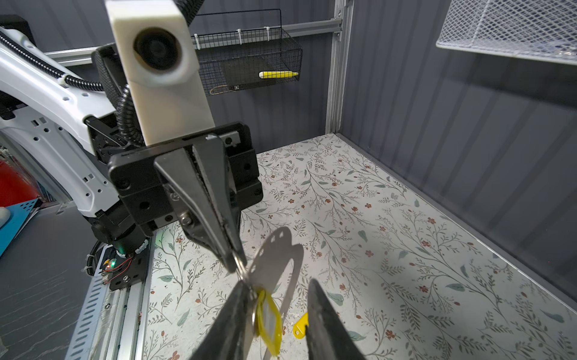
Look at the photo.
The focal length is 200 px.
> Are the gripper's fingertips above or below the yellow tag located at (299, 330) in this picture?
Above
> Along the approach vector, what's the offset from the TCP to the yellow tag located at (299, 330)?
Approx. 13.9 centimetres
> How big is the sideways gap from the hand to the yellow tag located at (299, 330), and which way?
4.0 centimetres to the right
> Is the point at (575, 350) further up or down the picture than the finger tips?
Down
